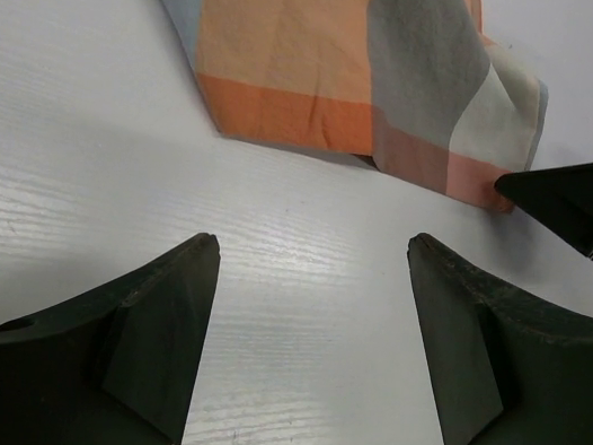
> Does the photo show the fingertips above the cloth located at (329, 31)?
no
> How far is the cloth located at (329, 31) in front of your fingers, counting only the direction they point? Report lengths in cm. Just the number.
15.8
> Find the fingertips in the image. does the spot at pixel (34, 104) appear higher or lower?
higher
